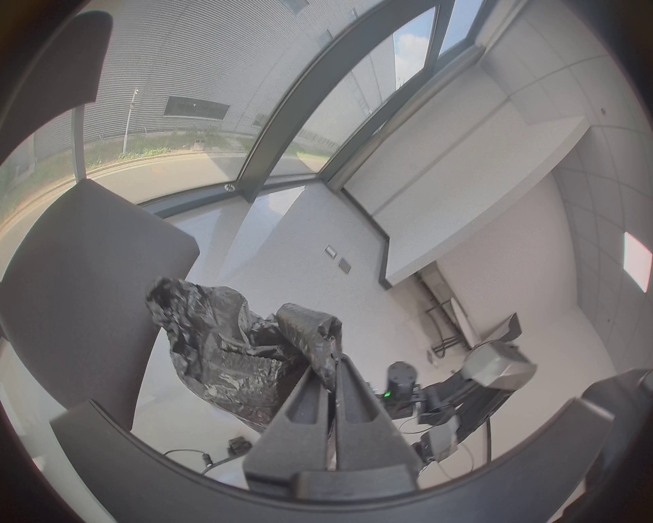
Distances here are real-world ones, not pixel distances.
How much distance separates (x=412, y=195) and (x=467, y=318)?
2.308m

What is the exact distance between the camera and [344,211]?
86.67 inches

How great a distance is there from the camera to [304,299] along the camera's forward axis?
1.009 meters

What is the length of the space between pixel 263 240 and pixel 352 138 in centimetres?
186.1

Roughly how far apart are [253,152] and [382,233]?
219.8 cm

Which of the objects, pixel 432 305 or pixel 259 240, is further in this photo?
pixel 432 305

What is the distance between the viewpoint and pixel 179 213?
722mm

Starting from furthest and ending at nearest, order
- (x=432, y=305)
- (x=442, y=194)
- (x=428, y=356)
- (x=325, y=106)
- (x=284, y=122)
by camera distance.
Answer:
(x=432, y=305) → (x=442, y=194) → (x=428, y=356) → (x=325, y=106) → (x=284, y=122)

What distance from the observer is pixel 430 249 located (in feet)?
4.676

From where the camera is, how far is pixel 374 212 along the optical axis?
2570mm

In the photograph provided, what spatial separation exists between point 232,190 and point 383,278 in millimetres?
1540

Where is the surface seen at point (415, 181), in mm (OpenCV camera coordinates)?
(1233, -1120, 2139)

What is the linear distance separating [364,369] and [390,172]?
7.873 ft

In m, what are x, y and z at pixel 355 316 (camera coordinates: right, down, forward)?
(0.211, 0.380, 1.223)

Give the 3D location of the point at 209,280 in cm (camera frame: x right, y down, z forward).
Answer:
(-51.9, 7.8, 69.1)

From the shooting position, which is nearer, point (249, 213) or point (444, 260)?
point (249, 213)

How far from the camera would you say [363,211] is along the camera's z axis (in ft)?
8.648

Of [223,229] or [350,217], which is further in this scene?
[350,217]

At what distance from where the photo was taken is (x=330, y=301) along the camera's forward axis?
1137 mm

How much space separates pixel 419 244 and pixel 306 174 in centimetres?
150.2

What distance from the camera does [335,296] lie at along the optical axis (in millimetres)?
1204

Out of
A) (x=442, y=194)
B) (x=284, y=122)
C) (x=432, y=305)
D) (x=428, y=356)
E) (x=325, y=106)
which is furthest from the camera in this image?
(x=432, y=305)

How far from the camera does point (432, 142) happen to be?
1835 millimetres
